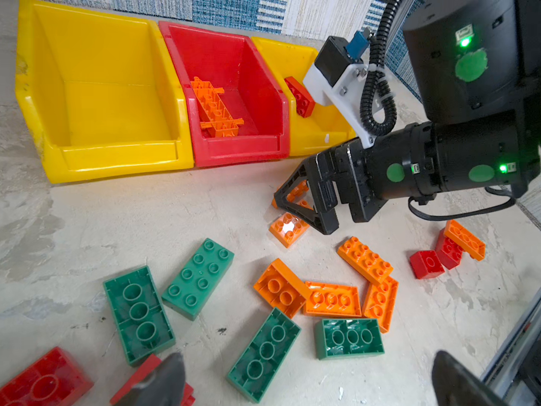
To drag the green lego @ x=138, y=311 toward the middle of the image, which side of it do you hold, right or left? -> Right.
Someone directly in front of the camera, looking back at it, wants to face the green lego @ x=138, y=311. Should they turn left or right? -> Right.
